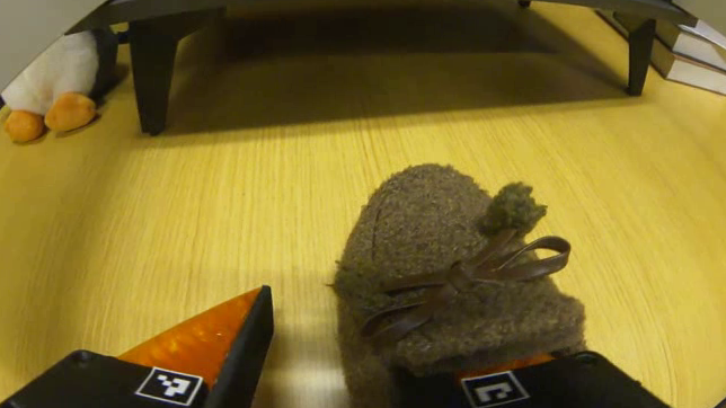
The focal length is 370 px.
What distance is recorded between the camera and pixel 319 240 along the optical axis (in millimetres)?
208

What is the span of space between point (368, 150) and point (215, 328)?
0.564 ft

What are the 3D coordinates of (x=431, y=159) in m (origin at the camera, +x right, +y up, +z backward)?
(0.047, 0.034, -0.243)

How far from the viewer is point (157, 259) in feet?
0.642

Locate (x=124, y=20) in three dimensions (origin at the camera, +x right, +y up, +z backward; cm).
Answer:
(-15.1, 12.2, -16.1)

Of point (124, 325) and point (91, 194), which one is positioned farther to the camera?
point (91, 194)

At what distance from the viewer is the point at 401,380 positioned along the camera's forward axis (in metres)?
0.100

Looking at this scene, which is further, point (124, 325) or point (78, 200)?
point (78, 200)

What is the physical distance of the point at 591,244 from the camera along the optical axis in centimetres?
19.9

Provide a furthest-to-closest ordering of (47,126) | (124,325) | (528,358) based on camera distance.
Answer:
(47,126)
(124,325)
(528,358)

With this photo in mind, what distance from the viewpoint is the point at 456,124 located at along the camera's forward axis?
263 millimetres

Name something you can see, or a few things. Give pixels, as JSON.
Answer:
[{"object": "fuzzy brown shoe", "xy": [460, 269]}]

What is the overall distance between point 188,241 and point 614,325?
0.264 m

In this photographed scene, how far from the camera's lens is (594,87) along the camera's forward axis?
29.3cm

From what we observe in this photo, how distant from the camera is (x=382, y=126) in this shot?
0.263 metres

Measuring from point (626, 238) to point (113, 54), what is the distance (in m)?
0.487

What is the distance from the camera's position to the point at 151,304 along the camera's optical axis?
17.9cm

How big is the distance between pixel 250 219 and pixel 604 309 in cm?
22.6
